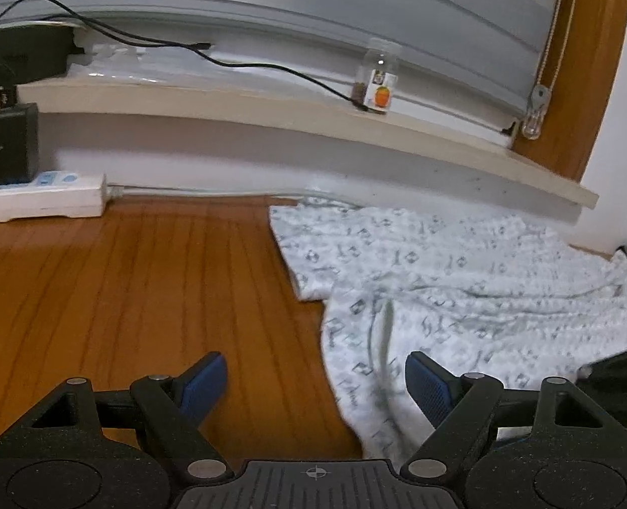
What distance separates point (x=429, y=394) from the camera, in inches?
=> 4.6in
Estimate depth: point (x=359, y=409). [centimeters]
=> 18.0cm
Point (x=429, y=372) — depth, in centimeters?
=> 12.0cm
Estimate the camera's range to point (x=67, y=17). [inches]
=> 11.4in
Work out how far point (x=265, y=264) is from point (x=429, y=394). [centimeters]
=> 19.6cm
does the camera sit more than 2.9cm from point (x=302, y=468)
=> Yes
